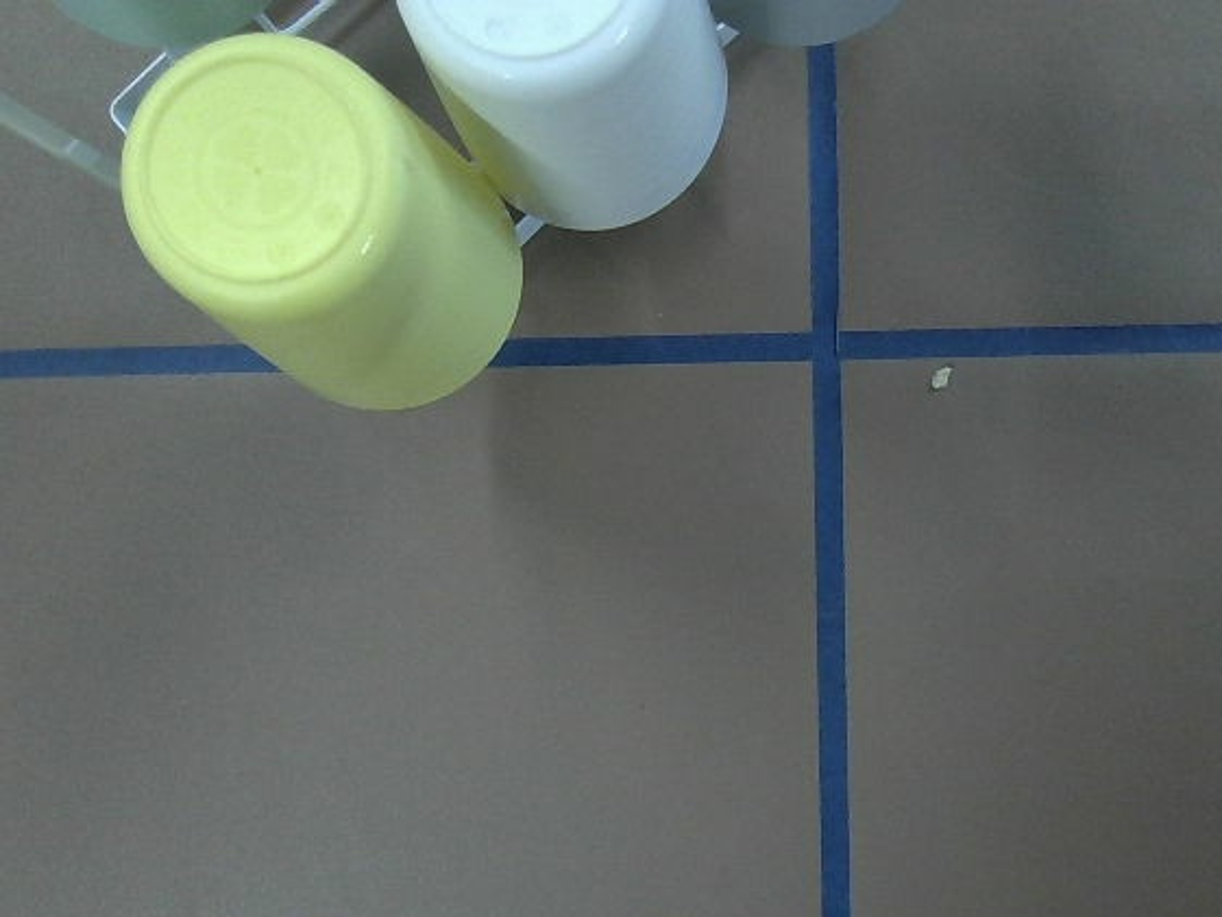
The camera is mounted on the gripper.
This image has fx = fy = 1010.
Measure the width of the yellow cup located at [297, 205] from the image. 2.3 inches
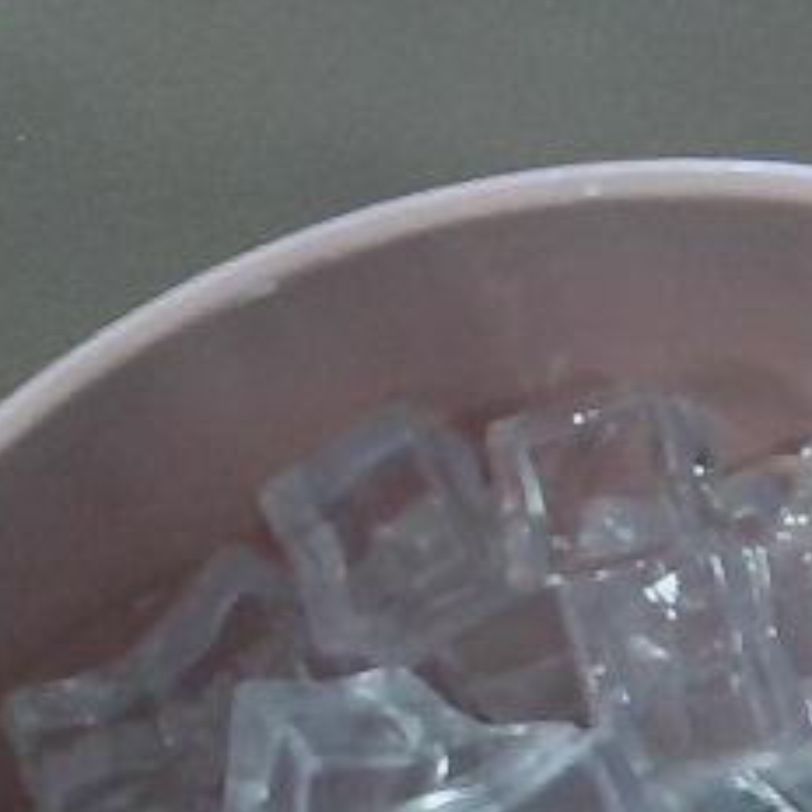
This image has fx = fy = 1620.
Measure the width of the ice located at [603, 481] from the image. 1.0 inches
